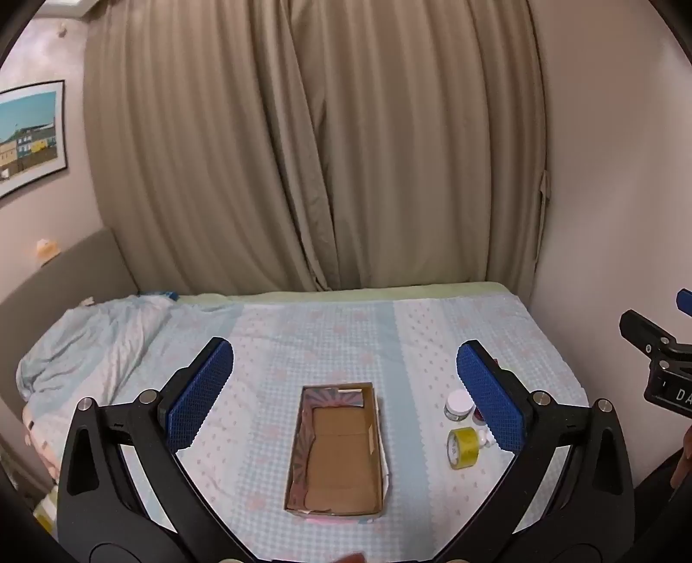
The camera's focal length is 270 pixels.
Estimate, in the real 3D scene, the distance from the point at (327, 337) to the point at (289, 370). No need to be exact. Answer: 17 cm
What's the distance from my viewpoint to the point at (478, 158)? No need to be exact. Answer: 70 cm
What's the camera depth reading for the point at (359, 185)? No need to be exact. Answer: 85 cm
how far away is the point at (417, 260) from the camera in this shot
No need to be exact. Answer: 92 cm
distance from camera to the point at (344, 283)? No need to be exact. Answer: 112 cm
